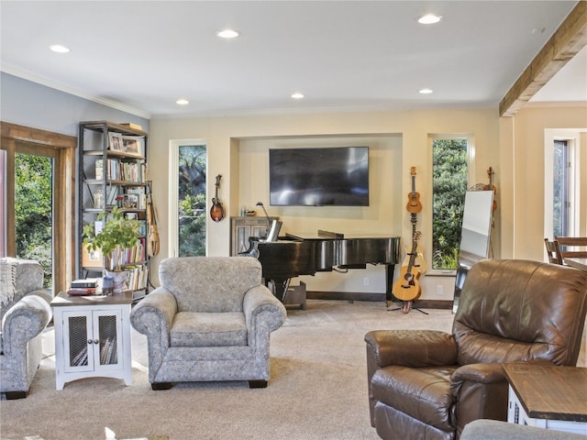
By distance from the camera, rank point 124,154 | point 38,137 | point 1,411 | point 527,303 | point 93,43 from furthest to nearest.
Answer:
1. point 124,154
2. point 38,137
3. point 93,43
4. point 1,411
5. point 527,303

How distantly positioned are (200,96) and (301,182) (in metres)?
1.81

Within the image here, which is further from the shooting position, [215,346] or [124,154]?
[124,154]

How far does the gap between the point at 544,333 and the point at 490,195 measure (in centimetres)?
387

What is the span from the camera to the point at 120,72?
5062mm

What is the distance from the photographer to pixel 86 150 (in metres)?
5.96

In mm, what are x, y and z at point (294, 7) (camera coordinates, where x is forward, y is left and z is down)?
(3416, -9, -1372)

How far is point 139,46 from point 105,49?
32 cm

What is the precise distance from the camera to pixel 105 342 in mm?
3689

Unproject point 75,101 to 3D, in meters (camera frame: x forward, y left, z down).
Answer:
(5.83, 2.40, -1.31)

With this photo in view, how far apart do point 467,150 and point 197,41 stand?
13.5 ft

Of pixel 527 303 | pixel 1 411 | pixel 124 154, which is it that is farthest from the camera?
pixel 124 154

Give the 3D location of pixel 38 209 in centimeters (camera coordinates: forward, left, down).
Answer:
(547, 264, -11)

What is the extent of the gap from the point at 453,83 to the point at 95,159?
4.08m

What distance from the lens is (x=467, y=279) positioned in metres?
3.05

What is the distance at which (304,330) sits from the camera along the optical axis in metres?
5.43

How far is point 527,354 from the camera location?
2457mm

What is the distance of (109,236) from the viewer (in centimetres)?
393

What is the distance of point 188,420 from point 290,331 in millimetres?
2356

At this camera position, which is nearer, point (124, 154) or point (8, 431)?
point (8, 431)

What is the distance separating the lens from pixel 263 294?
12.6 feet

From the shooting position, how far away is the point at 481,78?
17.2ft

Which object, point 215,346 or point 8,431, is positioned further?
point 215,346
